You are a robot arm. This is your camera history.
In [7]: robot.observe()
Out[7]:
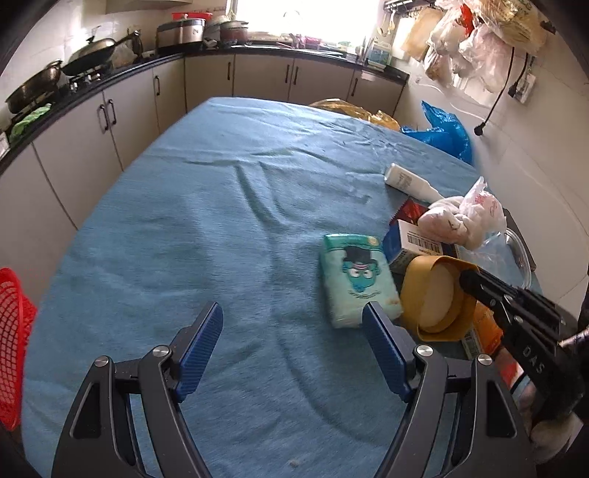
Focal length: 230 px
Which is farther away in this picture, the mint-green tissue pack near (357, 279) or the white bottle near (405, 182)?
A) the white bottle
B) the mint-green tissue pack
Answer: A
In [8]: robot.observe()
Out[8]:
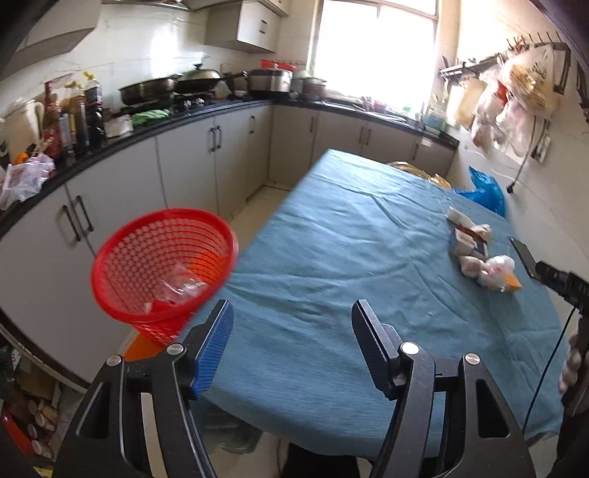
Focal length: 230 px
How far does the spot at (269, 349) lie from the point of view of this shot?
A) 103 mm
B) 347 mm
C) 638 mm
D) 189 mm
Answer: D
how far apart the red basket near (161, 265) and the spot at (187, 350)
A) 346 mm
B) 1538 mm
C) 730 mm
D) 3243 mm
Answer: A
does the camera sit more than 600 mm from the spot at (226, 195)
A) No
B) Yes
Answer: B
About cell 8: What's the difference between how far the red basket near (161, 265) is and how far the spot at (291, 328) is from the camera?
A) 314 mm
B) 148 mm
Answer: B
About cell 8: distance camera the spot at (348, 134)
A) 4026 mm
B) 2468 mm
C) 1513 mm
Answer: C
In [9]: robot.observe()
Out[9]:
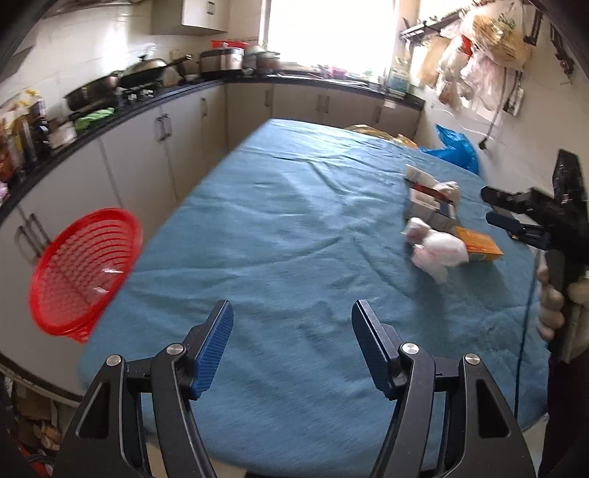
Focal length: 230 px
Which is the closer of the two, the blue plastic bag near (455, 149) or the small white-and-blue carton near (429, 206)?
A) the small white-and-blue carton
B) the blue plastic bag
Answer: A
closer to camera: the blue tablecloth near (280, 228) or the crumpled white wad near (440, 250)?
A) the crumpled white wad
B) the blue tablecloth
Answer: A
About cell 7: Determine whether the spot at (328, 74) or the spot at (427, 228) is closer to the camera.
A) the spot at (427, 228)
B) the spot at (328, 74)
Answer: A
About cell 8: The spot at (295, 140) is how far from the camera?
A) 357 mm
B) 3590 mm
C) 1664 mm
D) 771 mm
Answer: C
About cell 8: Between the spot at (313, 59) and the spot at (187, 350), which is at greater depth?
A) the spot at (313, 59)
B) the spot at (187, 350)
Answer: A
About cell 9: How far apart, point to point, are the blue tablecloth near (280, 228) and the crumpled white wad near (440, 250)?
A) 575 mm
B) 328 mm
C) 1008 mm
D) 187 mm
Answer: D
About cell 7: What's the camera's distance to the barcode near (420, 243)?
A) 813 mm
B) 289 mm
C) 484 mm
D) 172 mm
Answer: D
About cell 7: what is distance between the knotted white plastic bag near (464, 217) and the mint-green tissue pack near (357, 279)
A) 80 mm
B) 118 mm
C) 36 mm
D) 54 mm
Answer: B
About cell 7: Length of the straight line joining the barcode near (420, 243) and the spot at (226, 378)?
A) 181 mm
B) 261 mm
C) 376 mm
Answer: A
